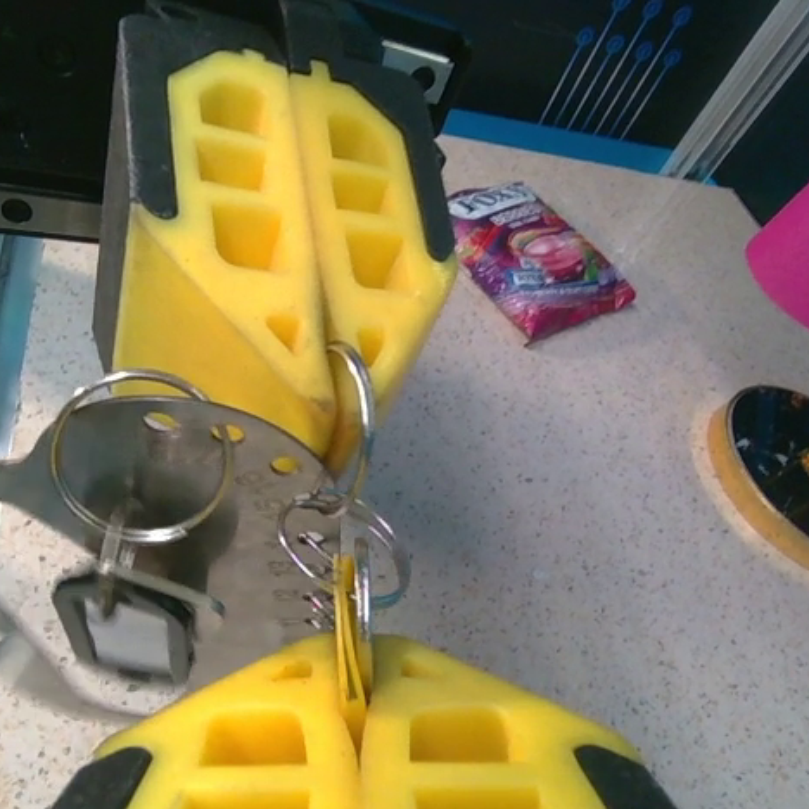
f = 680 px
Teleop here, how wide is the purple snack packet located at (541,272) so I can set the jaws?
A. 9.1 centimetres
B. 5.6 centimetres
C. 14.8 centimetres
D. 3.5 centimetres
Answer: C
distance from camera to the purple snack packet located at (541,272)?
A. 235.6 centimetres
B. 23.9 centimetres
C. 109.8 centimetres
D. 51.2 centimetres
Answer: D
